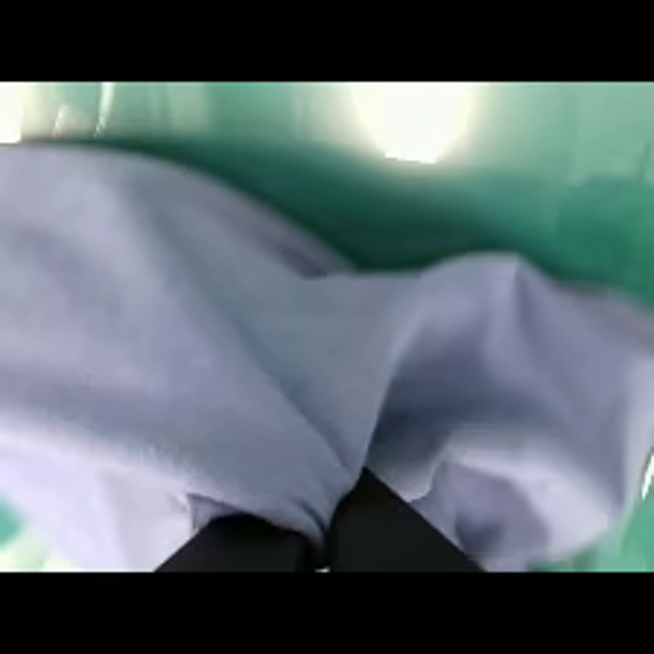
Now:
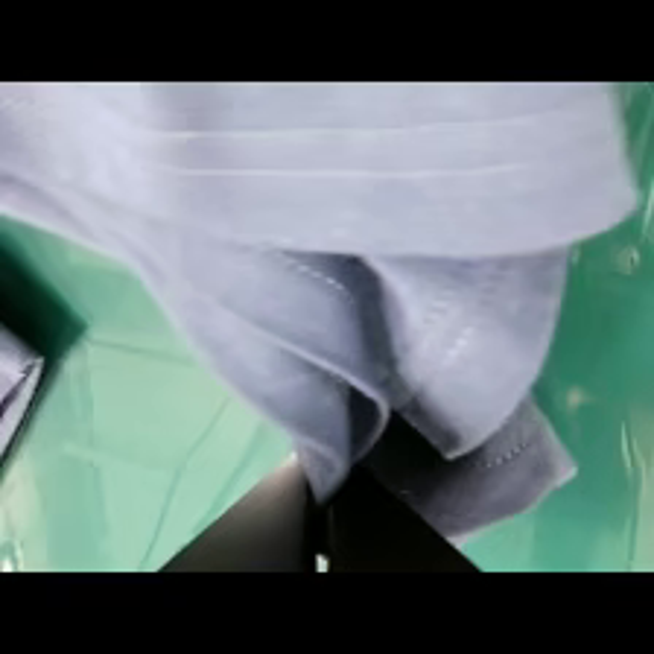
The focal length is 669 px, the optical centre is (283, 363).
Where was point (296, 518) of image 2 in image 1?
on the gripper
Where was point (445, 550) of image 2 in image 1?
on the gripper
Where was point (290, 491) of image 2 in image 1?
on the gripper
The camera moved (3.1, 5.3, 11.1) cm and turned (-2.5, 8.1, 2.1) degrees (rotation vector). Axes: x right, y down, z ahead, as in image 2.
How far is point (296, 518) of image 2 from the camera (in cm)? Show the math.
In image 1: it moves with the camera, so can't triangulate
Estimated depth ~ 12.3 cm
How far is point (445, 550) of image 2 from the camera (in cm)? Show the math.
In image 1: it moves with the camera, so can't triangulate
Estimated depth ~ 11.3 cm
